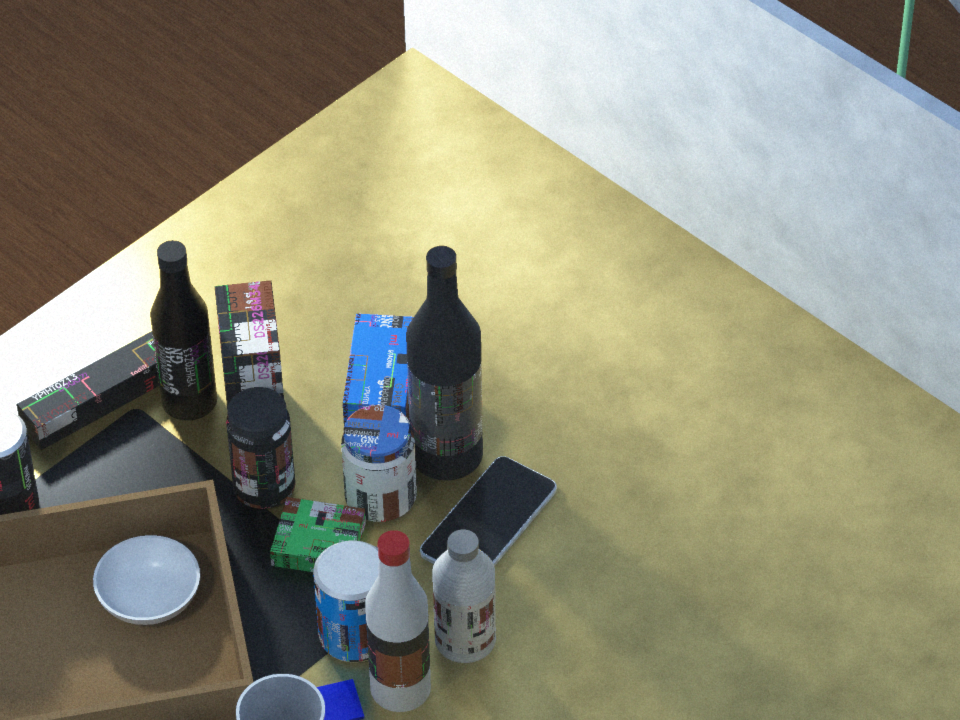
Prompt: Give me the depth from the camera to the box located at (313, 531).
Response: roughly 3.29m

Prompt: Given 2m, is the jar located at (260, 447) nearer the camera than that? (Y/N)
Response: N

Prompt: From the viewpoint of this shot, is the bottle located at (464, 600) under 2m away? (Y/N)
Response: N

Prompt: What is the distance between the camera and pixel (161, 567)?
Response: roughly 3.28m

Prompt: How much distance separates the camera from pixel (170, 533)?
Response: roughly 3.31m

